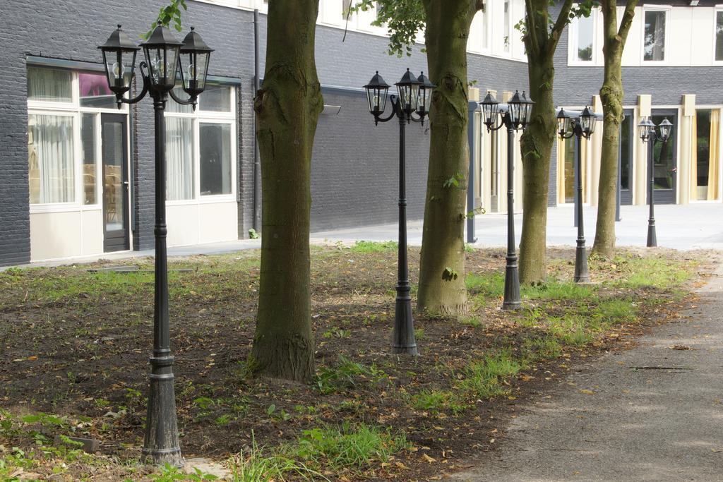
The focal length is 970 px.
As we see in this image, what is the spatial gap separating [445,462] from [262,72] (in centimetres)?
1665

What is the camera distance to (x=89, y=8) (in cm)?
1705

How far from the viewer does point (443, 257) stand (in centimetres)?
1033

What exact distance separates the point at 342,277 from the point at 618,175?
1300cm

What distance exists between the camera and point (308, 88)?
7379 mm

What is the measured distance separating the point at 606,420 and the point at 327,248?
1301 cm

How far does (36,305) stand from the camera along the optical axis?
11.6 m

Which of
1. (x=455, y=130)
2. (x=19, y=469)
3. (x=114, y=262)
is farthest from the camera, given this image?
(x=114, y=262)

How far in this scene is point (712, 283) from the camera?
15039mm

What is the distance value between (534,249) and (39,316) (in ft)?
21.5

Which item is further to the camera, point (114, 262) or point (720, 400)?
point (114, 262)

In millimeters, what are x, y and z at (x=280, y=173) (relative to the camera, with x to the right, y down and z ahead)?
(-608, -510, 7297)

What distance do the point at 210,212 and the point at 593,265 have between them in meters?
8.32

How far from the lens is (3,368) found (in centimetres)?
816

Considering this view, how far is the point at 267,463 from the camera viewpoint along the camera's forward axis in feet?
18.7

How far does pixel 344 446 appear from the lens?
598cm

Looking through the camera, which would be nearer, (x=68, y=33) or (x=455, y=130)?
(x=455, y=130)

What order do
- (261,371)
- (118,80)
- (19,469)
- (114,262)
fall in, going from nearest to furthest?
1. (19,469)
2. (118,80)
3. (261,371)
4. (114,262)

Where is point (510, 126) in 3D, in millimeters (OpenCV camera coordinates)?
(1790, -1378, 11688)

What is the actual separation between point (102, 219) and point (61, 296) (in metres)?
5.61

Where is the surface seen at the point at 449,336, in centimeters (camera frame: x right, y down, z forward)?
(88, 96, 974)

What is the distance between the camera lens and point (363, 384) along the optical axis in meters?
7.60

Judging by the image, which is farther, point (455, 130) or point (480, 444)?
point (455, 130)
